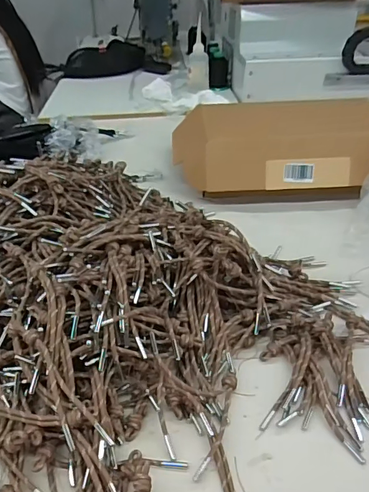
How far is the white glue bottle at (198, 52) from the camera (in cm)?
114.4
